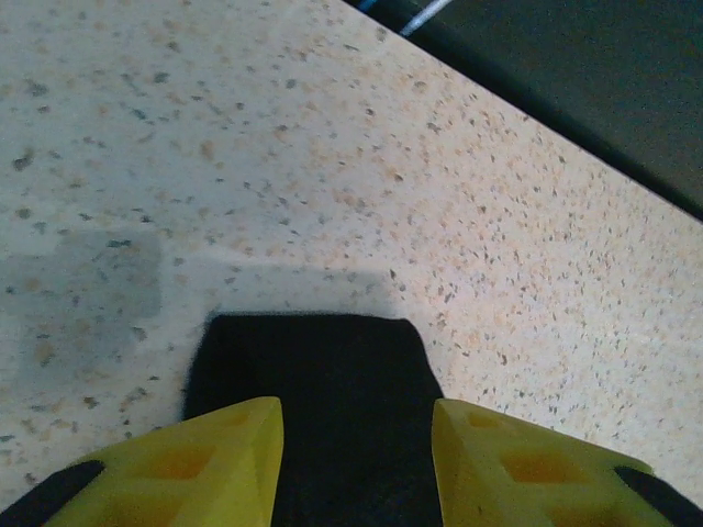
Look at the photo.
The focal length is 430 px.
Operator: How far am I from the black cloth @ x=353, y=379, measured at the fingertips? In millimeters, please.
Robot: approx. 24 millimetres
